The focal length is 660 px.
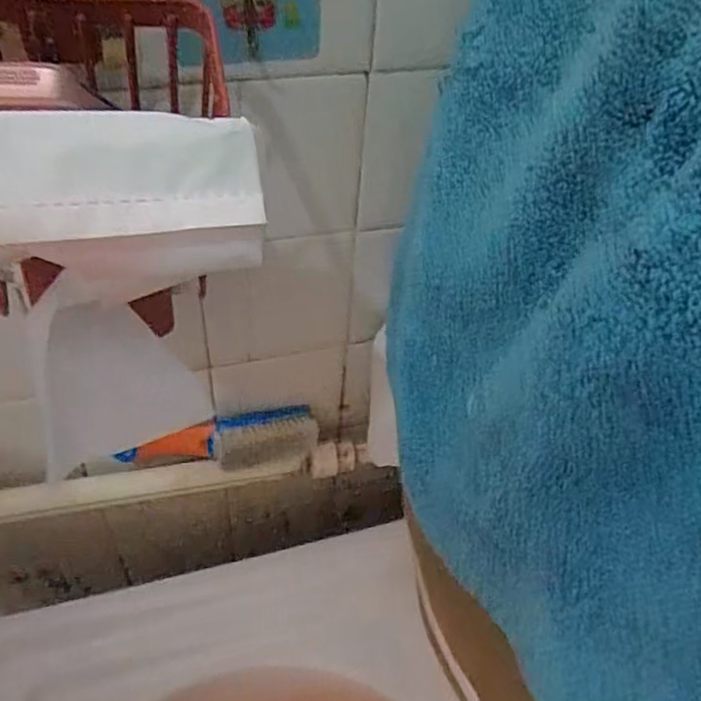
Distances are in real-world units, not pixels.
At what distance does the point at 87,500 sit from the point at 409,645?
286 mm

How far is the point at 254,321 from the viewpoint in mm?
479

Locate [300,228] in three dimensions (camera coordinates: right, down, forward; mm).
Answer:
(-33, -80, 433)

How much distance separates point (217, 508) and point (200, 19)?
447mm

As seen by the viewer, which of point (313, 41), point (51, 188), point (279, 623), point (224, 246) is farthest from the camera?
point (279, 623)

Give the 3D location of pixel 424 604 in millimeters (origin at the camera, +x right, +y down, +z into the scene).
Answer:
(33, 112, 290)

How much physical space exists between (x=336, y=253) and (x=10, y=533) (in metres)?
0.399

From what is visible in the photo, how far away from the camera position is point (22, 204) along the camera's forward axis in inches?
6.88

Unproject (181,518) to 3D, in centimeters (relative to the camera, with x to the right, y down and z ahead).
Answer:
(-16.0, 15.9, 61.9)

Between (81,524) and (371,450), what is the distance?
0.277m

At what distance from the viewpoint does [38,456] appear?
502mm

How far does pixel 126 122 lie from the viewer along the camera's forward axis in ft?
0.595

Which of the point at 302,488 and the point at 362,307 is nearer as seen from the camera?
the point at 362,307

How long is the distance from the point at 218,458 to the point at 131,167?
374 mm

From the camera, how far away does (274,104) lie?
36.9 cm

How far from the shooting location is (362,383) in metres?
0.572

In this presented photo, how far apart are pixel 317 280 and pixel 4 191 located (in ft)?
1.000

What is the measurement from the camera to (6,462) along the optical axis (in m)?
0.497

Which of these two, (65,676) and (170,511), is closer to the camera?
(65,676)

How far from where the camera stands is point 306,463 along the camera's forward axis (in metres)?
0.555

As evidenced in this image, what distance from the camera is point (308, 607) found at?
0.559 meters

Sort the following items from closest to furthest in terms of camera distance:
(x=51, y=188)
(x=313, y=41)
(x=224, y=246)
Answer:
(x=51, y=188) < (x=224, y=246) < (x=313, y=41)
